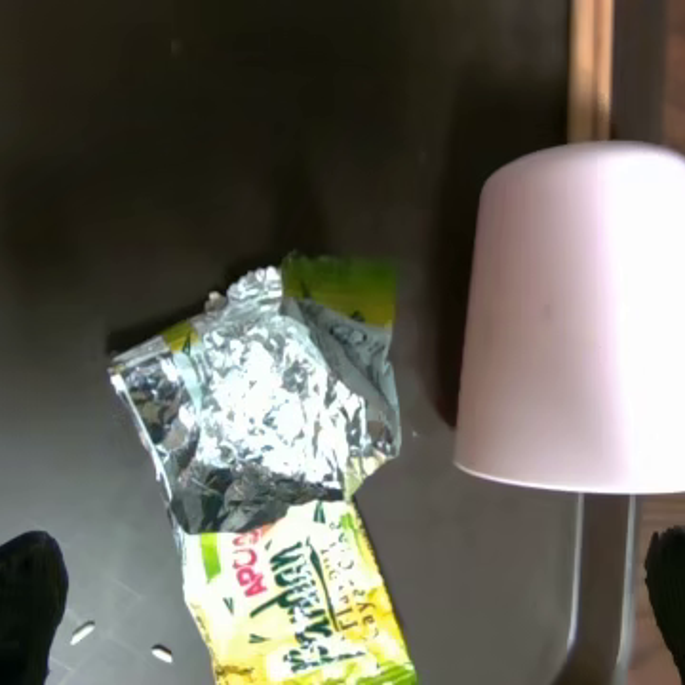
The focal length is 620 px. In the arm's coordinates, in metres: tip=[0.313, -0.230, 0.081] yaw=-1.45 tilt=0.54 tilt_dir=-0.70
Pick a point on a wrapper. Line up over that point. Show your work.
Wrapper: at (259, 389)
Spot straight below the gripper: (245, 449)
Gap right in the picture: about 0.004 m
Gap up in the picture: about 0.016 m
Picture right, in the arm's axes = (cos(yaw), sin(yaw)) = (cos(-1.45), sin(-1.45)) = (0.121, -0.993)
Picture up, in the arm's axes = (-sin(yaw), cos(yaw)) = (0.993, 0.121)
Move = gap right * picture right + gap up * picture up = 0.004 * (0.121, -0.993) + 0.016 * (0.993, 0.121) = (0.016, -0.002) m
New position = tip + move = (0.313, -0.230) + (0.016, -0.002) = (0.329, -0.232) m
Length of the move = sqrt(0.016^2 + (-0.002)^2) = 0.016 m
Lined up before moving (within 0.02 m)? 0.016 < 0.02, so yes
